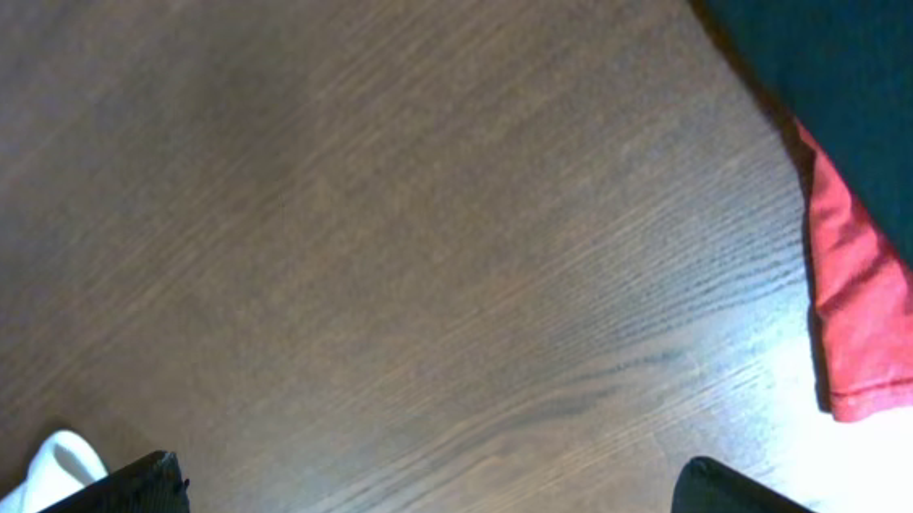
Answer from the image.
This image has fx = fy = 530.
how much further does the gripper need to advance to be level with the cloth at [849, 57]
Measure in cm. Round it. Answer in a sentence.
The gripper's remaining advance to be level with the cloth at [849, 57] is 15cm.
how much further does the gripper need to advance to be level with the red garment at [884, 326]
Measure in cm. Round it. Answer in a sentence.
The gripper's remaining advance to be level with the red garment at [884, 326] is 13cm.
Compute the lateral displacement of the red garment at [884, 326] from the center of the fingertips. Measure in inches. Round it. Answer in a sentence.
The left-right offset of the red garment at [884, 326] with respect to the end effector is 8in right.
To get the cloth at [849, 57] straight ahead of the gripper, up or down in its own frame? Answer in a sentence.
In gripper coordinates, pointing straight at the cloth at [849, 57] requires the gripper to move up.
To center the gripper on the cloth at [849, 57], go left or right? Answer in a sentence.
Measured against the claw, the cloth at [849, 57] lies right.
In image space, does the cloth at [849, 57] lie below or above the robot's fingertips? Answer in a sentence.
In the image, the cloth at [849, 57] is above the robot's fingertips.
